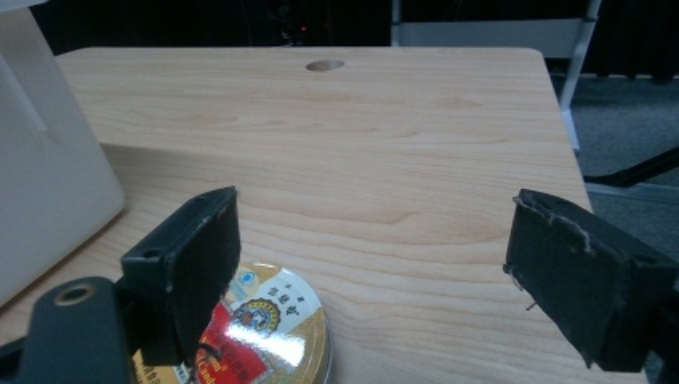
pixel (620, 106) depth from viewpoint = 57.1 inches.
pixel (596, 258) z distance from camera = 2.6 inches.
distance pixel (271, 212) to pixel (364, 32) = 64.2 inches.
larger camera distance the red label seen at (231, 354) or pixel (364, 32) = Pixel (364, 32).
pixel (120, 231) camera range = 8.2 inches.
depth to pixel (271, 212) = 8.3 inches.
lens-to-pixel (258, 284) distance = 5.4 inches.
sensor-to-pixel (317, 340) distance = 4.6 inches.
